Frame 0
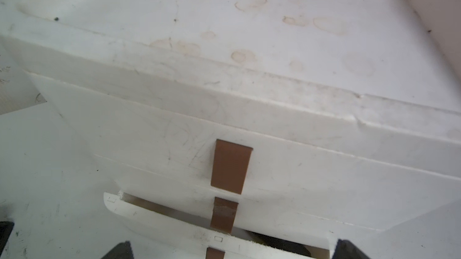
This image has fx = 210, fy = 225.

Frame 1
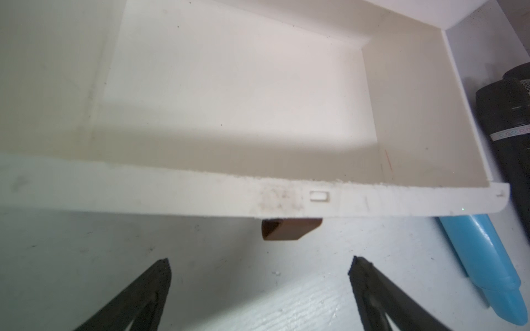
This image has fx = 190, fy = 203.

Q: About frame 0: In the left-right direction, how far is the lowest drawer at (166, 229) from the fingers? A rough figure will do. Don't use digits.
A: seven centimetres to the left
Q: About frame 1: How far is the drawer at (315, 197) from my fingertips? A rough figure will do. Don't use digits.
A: five centimetres
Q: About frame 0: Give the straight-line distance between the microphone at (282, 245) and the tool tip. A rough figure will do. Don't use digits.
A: fourteen centimetres
